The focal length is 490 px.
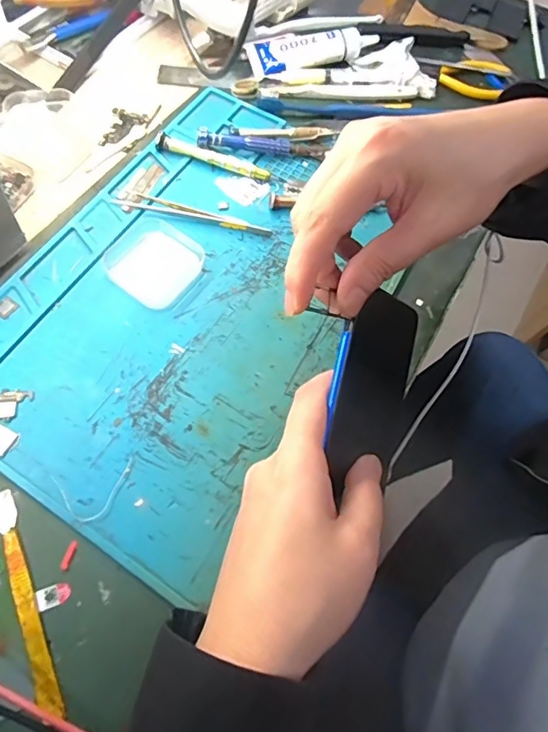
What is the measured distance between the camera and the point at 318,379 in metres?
0.28

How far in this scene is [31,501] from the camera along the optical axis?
0.973 feet

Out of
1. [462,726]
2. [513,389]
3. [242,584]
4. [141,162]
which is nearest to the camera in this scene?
[242,584]

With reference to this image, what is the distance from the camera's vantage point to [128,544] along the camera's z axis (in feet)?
0.97

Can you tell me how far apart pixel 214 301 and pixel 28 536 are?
0.19 m

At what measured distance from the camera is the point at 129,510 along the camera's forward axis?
0.995ft

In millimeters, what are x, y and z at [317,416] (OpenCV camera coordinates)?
(21, 24, 259)

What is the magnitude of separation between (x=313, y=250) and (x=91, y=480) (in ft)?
0.65

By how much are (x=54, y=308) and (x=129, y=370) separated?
2.95 inches

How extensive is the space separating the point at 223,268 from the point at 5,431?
0.19 meters

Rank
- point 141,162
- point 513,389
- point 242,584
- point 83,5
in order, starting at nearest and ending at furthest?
point 242,584, point 141,162, point 83,5, point 513,389

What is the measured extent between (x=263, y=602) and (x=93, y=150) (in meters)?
0.39

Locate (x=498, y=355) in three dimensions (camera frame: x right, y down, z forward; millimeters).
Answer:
(291, -17, 679)

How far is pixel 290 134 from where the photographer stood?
16.92 inches

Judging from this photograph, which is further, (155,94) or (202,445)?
(155,94)

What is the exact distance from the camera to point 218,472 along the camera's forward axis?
31.9 cm

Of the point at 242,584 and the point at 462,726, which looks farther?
the point at 462,726

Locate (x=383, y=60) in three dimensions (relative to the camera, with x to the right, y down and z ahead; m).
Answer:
(0.110, -0.310, 0.480)

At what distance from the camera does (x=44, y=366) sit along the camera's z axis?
0.33 meters

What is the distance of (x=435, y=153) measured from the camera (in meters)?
0.22

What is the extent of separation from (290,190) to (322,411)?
23.1 cm

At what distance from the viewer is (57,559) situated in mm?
288

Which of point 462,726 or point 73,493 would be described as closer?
point 73,493
